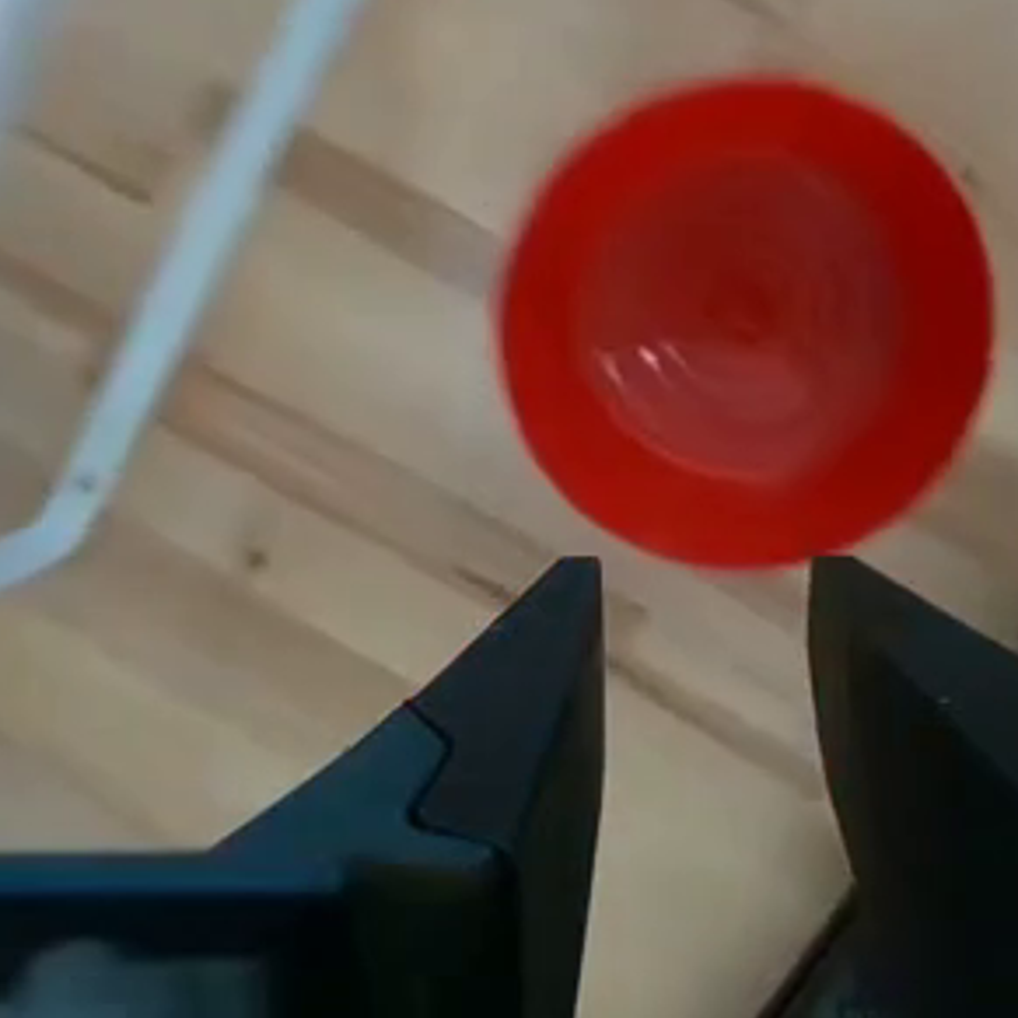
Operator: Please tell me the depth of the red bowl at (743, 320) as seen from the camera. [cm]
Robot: The camera is 31.0 centimetres from the red bowl at (743, 320).
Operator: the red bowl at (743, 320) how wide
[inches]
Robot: Something like 5.0 inches.
